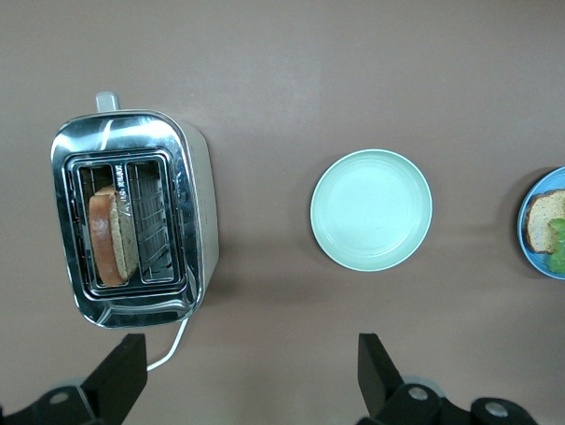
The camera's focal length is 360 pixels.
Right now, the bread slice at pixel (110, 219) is 266 mm from the gripper tips.
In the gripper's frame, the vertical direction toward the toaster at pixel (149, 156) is up.
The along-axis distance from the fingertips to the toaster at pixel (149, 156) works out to 237 mm.
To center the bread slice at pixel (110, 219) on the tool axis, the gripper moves 161 mm left and 29 mm up.
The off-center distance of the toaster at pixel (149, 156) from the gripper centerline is 128 mm left.
